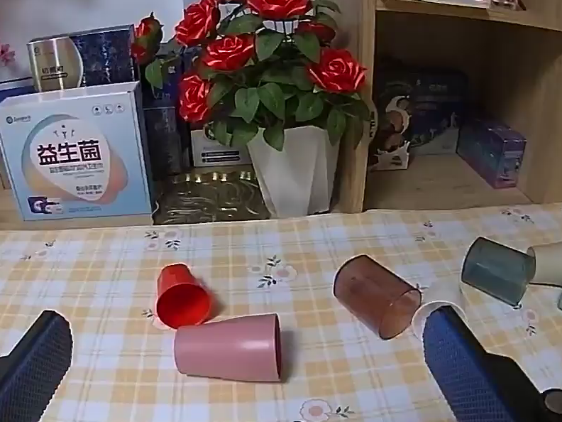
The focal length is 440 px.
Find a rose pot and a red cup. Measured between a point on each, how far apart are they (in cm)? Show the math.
Rose pot: pixel (296, 177), depth ≈ 70.0 cm
Red cup: pixel (182, 298), depth ≈ 51.5 cm
Offset in the image plane ≈ 21.9 cm
Depth offset = 70.0 - 51.5 = 18.5 cm
Total distance = √(offset in the image plane² + depth offset²) = √(21.9² + 18.5²) = 28.7 cm
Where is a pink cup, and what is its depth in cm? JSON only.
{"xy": [241, 347], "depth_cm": 40.4}
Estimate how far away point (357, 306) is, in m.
0.487
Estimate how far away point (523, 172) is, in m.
0.802
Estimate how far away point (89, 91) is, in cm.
72.1
